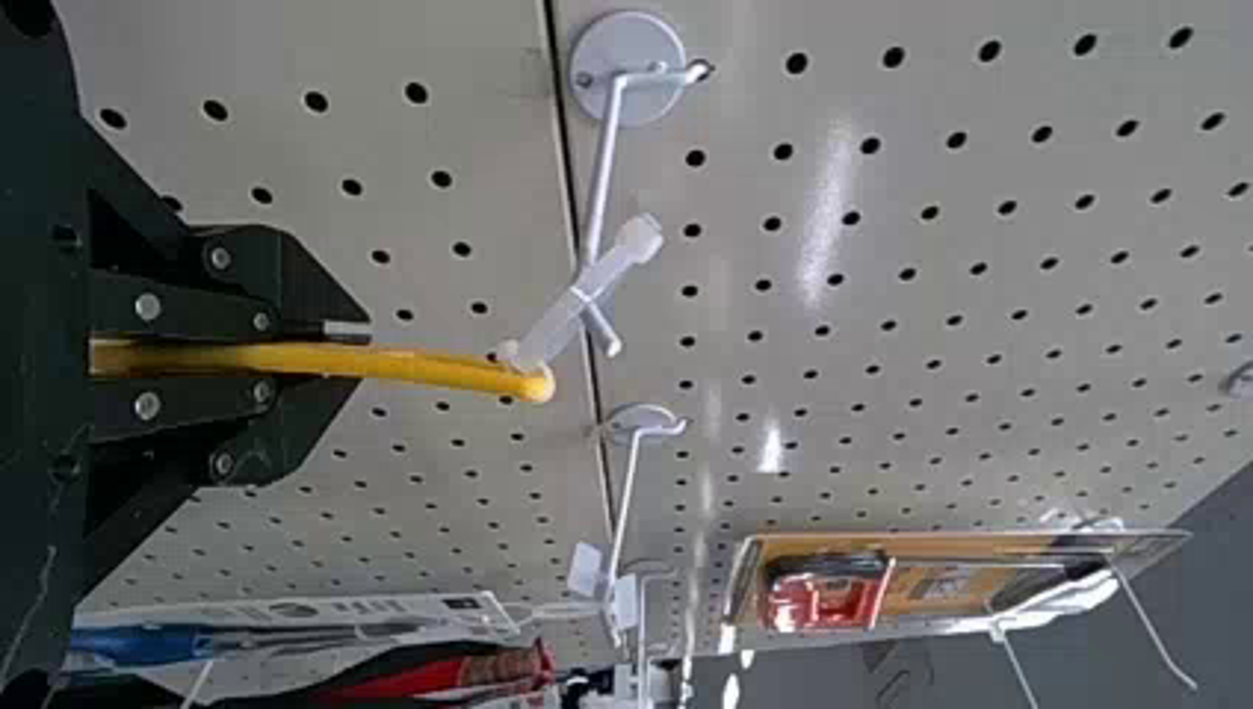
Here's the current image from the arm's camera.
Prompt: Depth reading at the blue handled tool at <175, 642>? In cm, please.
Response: 24.3 cm

